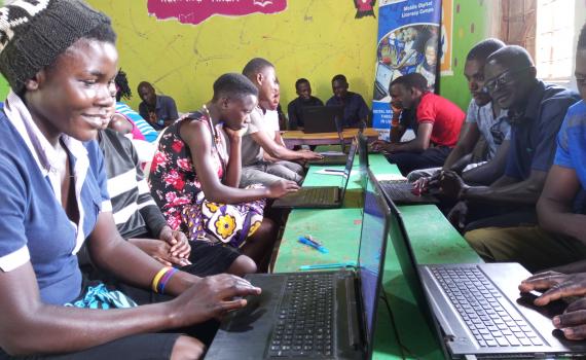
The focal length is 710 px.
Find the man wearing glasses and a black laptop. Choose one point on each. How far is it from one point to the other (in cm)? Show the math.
Man wearing glasses: at (524, 144), depth: about 238.5 cm
Black laptop: at (320, 191), depth: about 242.4 cm
Gap in the image plane: about 70.5 cm
Depth gap = 242.4 - 238.5 = 3.9 cm
Straight-line distance = sqrt(gap in the image plane^2 + depth gap^2) = sqrt(70.5^2 + 3.9^2) = 70.6 cm
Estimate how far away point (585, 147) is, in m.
1.977
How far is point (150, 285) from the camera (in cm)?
171.8
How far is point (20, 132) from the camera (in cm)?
146.5
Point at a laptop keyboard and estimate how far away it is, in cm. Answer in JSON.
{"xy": [484, 309], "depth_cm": 149.8}
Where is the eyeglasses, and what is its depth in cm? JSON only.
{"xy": [504, 78], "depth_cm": 236.1}
